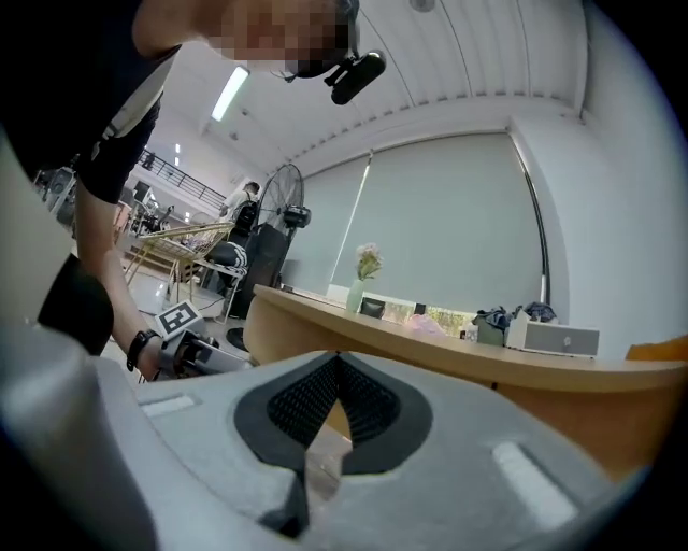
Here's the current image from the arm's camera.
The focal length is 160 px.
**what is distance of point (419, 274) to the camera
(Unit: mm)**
Roughly 1166 millimeters

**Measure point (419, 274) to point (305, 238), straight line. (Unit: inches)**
Roughly 59.1 inches

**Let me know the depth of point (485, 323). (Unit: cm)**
Roughly 69.1 centimeters

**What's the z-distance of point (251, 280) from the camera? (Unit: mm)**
Roughly 1372 millimeters

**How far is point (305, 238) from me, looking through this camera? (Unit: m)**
Roughly 2.094 meters

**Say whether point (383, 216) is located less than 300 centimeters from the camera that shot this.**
Yes

